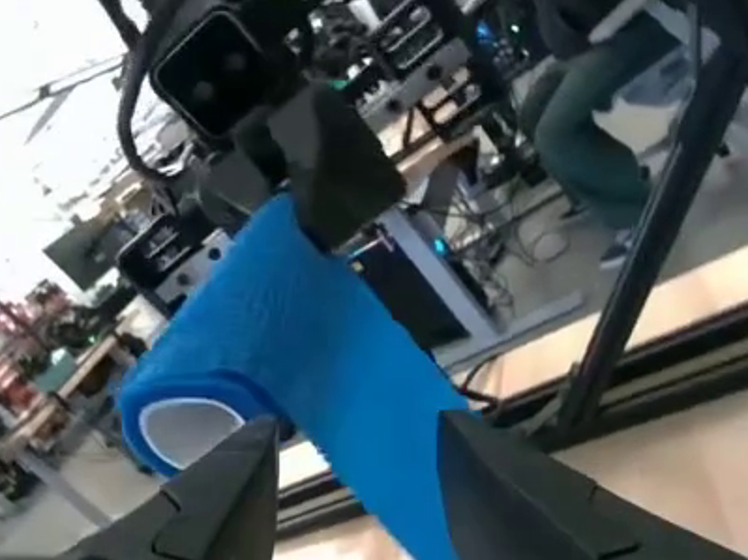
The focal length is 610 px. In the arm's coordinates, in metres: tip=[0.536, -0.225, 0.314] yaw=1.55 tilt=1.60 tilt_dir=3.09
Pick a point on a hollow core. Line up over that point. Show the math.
Hollow core: at (186, 426)
Going straight down, the gripper lands: below the image
Offset right in the image ≈ -0.033 m
Offset up in the image ≈ 0.022 m
Image right, in the arm's axes = (cos(yaw), sin(yaw)) = (cos(1.55), sin(1.55)) = (0.021, 1.000)
Image up, in the arm's axes = (-sin(yaw), cos(yaw)) = (-1.000, 0.021)
Move = offset right × image right + offset up × image up = -0.033 × (0.021, 1.000) + 0.022 × (-1.000, 0.021) = (-0.023, -0.033) m
Target = tip + move = (0.536, -0.225) + (-0.023, -0.033) = (0.513, -0.258) m
Distance to move = √((-0.023)² + (-0.033)²) = 0.040 m
Lined up before moving (within 0.02 m)? 0.040 ≥ 0.02, so no
